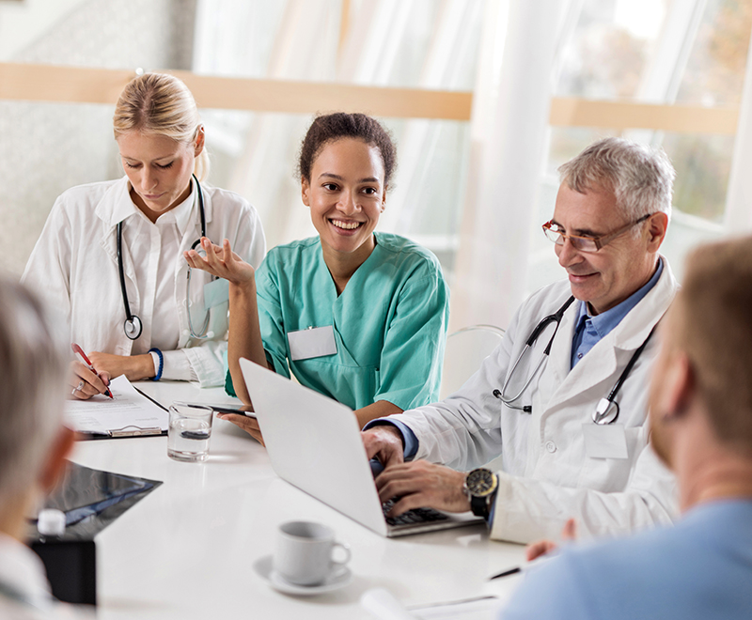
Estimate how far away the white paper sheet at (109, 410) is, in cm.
183.5
